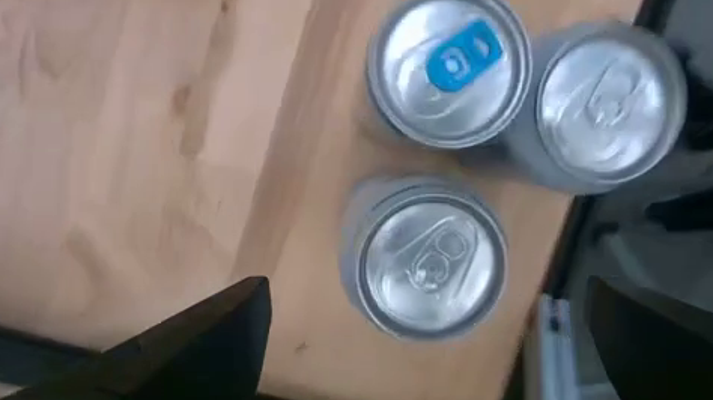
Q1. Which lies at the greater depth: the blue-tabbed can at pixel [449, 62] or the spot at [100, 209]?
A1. The spot at [100, 209]

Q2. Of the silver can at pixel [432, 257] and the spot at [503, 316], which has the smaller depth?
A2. The silver can at pixel [432, 257]

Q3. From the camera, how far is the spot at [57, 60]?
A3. 275 millimeters

